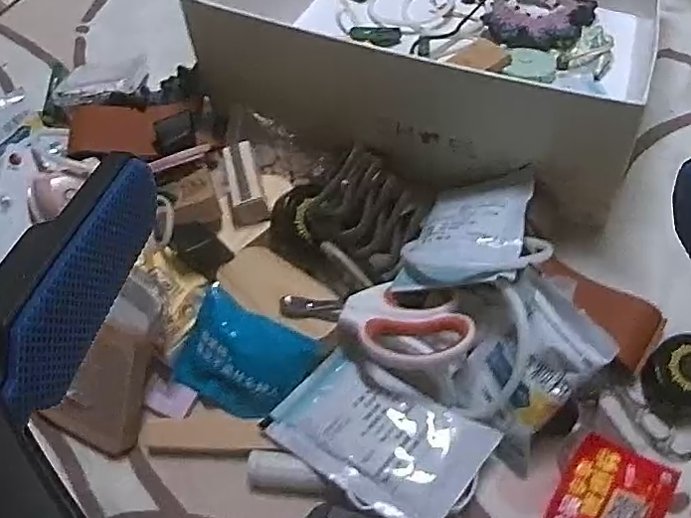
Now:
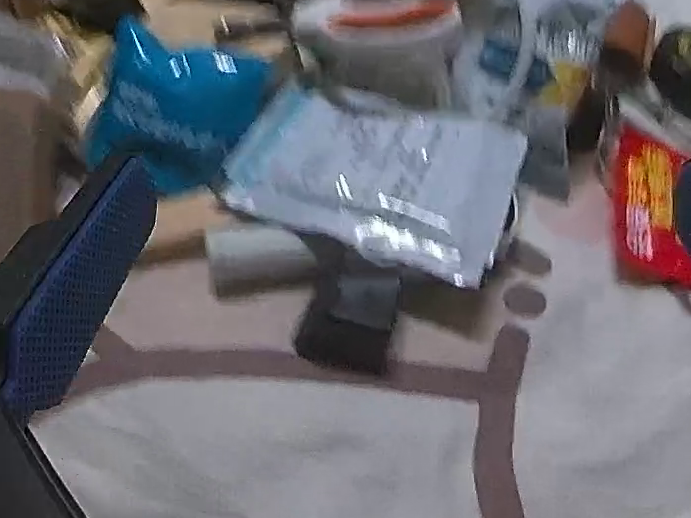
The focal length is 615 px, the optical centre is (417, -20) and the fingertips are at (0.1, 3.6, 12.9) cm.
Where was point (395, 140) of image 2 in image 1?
[398, 422]
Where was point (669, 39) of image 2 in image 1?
[666, 349]
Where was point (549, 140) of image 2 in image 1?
[517, 441]
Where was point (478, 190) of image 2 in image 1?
[445, 476]
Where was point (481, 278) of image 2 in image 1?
out of view
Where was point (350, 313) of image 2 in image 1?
out of view
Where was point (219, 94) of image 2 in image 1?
[276, 359]
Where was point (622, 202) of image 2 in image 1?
[562, 491]
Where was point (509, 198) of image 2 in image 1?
[468, 482]
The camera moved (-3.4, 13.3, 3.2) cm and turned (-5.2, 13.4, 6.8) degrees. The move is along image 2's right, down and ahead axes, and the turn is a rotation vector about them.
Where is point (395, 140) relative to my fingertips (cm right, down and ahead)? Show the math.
In image 1: (398, 422)
Lens distortion: too large to triangulate
Depth ~ 21.8 cm
Right of the camera = (x - centre x) * depth / focal length = (395 - 417) * 21.8 / 615 = -0.8 cm
Down from the camera = (y - centre y) * depth / focal length = (140 - (-20)) * 21.8 / 615 = 5.7 cm
Offset = (right, down, depth) - fingertips = (-0.8, 5.7, 21.8) - (0.1, 3.6, 12.9) = (-0.9, 2.1, 8.9) cm
Would the fingertips close on that exact spot? no
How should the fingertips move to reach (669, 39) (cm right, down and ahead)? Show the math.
In image 1: (666, 349)
Lens distortion: too large to triangulate
Depth ~ 28.1 cm
Right of the camera ~ 12.3 cm
Down from the camera ~ 2.9 cm
Offset = (right, down, depth) - fingertips = (12.3, 2.9, 28.1) - (0.1, 3.6, 12.9) = (12.2, -0.7, 15.2) cm
Would the fingertips close on that exact spot? no
